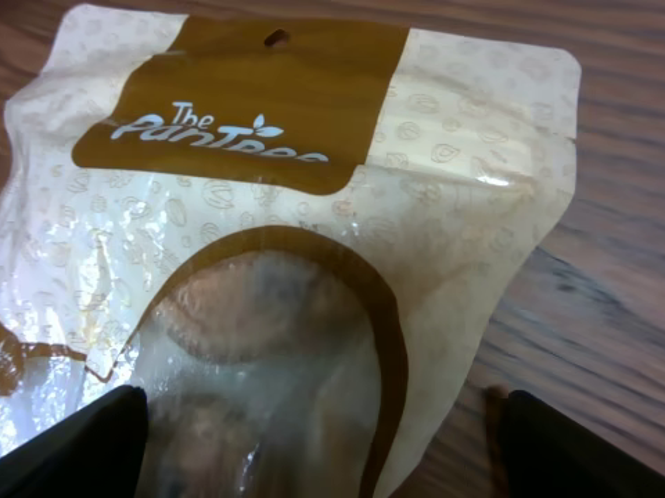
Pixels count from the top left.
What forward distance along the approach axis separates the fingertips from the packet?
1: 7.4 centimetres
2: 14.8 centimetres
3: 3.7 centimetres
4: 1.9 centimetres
4: 1.9 centimetres

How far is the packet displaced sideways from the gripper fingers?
0.9 centimetres left.

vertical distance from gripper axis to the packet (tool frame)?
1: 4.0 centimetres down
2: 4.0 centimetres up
2: 4.0 centimetres up

